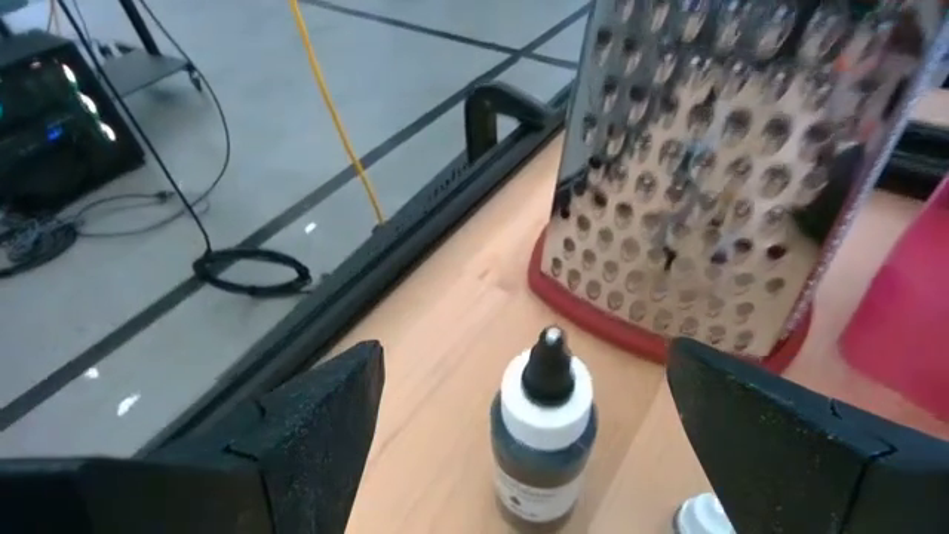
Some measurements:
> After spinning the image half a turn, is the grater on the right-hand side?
no
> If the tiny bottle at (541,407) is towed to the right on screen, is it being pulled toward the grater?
yes
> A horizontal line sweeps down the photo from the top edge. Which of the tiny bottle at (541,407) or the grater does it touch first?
the grater
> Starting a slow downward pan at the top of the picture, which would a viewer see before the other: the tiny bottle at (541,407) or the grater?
the grater
